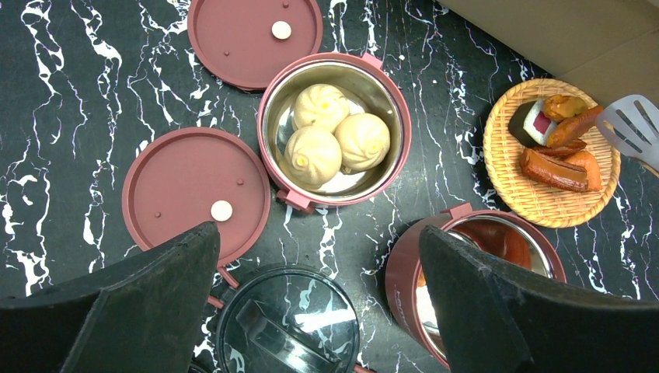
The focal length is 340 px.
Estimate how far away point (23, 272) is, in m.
0.317
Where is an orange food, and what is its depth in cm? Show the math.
Position in the image: (582, 158)
Edge pixels: (574, 153), (602, 186)
Span in pixels = sqrt((602 - 574)**2 + (186 - 153)**2) = 43 px
Physical span ~ 4.9 cm
Distance = focal length * physical span / span in pixels = 340 * 4.9 / 43 = 38.7 cm
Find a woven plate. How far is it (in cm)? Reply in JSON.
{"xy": [552, 207], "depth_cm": 39.0}
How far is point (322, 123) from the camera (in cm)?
33.6
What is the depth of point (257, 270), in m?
0.350
